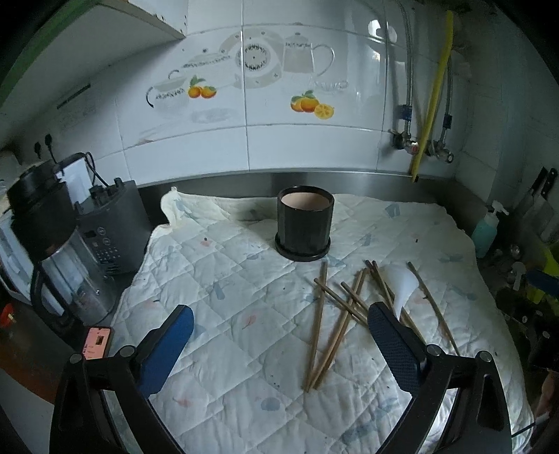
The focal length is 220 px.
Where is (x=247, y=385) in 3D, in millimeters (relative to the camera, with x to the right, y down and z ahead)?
(-41, 182, 229)

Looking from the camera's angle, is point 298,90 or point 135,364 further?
point 298,90

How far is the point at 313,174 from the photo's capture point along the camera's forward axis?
19.19 inches

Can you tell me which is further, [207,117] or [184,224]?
[184,224]

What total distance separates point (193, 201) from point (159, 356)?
472 mm

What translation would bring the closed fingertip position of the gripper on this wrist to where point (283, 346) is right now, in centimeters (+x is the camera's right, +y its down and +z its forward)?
(0.6, 10.9, 14.4)

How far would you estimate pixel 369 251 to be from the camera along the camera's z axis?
1.402 ft

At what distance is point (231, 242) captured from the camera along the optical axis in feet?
1.485

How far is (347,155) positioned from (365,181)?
0.260 feet

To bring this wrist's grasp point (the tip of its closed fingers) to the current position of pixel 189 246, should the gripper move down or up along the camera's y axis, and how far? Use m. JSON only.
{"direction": "up", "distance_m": 0.026}

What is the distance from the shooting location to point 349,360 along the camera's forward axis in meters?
0.251

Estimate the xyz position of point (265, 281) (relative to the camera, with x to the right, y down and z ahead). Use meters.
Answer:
(-0.025, 0.067, 0.371)

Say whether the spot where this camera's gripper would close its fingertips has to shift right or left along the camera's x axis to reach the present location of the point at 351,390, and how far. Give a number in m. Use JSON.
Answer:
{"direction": "right", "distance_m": 0.091}

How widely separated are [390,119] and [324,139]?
0.614ft

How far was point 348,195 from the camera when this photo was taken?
0.521 metres

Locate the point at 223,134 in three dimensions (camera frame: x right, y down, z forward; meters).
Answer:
(-0.128, -0.244, 0.435)

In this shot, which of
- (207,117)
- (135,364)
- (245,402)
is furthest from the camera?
(207,117)

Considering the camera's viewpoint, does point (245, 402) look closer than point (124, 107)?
Yes

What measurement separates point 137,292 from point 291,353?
300mm

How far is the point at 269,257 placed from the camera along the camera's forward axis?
418 mm

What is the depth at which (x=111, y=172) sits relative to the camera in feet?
1.433

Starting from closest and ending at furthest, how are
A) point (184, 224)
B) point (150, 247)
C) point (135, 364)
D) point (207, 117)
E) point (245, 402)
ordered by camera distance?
point (135, 364)
point (245, 402)
point (207, 117)
point (150, 247)
point (184, 224)

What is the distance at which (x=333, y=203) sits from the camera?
365 mm

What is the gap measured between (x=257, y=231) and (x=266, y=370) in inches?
12.01

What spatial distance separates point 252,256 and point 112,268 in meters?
0.311

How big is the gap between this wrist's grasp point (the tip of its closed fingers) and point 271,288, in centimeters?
23.2

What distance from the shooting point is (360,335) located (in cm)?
28.0
